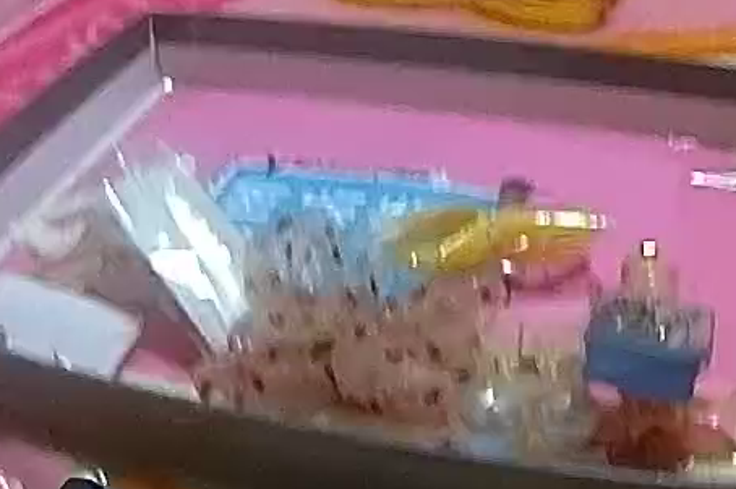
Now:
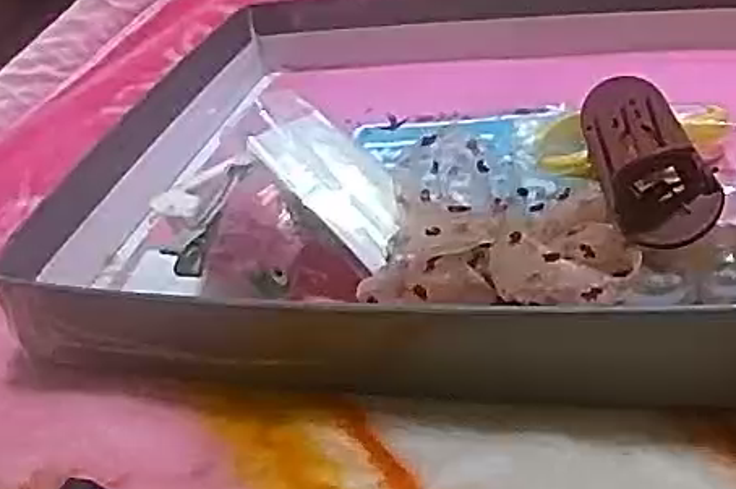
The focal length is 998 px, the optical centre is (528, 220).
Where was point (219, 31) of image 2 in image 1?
[123, 30]
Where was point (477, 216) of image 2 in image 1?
[324, 306]
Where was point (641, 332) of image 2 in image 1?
[458, 473]
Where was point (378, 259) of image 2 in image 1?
[220, 338]
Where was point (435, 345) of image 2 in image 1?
[254, 446]
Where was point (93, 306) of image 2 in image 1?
out of view
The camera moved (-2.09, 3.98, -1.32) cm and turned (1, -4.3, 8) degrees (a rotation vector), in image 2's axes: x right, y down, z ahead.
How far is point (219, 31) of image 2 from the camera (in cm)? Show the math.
In image 1: (123, 30)
Lens distortion: too large to triangulate
Estimated depth ≈ 46.2 cm
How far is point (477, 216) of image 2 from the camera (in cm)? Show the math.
In image 1: (324, 306)
Lens distortion: small
Without the rotation = (324, 306) rotated by (-1, 4.3, -8) degrees = (415, 345)
Disparity in y = 345 − 216 = 129 px
Pixels from centre = 345 − 220 = 125 px
Depth = (focal length × move down − pixels from centre × move ahead) ÷ disparity = (998 × 3.98 − 125 × (-1.32)) ÷ 129 = (3972.04 − (-165)) ÷ 129 = 4137.04 ÷ 129 = 32.1 cm
